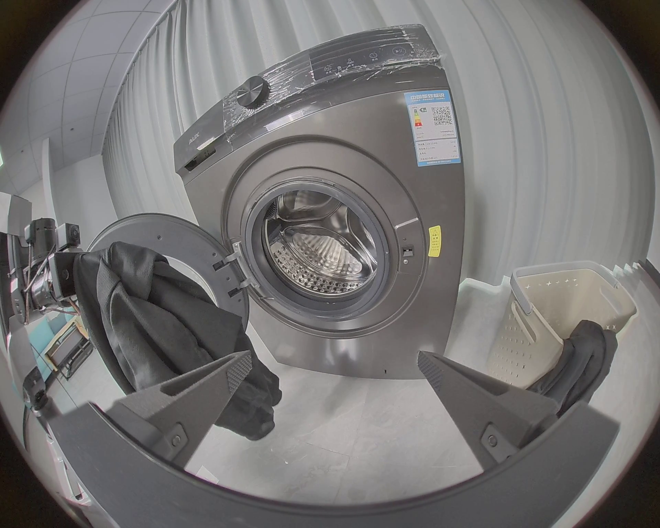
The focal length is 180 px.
Operator: I need to know which is nearer the camera, the spot at (319, 367) or the spot at (377, 210).
Robot: the spot at (377, 210)
Operator: How much distance separates the camera from the spot at (226, 148)? Give it in mm. No need to be exact.
Robot: 279 mm
Operator: How far off is the spot at (299, 402) from whoever took this picture? Give it in mm. No need to be exact.
Robot: 497 mm
